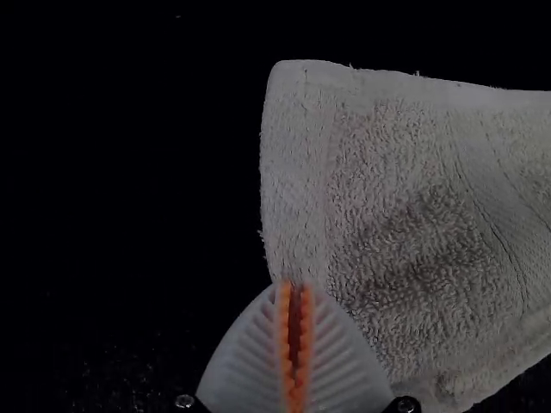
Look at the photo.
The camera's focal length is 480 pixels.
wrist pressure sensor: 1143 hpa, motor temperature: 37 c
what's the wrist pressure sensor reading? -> it's reading 1143 hpa.
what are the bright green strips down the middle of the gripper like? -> the strips are orange, not green, and they have bumpy ridges.
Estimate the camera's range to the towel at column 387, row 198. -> 15.8cm
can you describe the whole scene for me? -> it's a dim view of a black surface with a whitish-grey terry towel spread over the right side. the gripper's pale ribbed fingers come in from the bottom, near the towel's left edge. the left side is almost completely black.
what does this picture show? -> a pale towel lies on a very dark surface, with a gripper reaching in from the bottom of the photo.
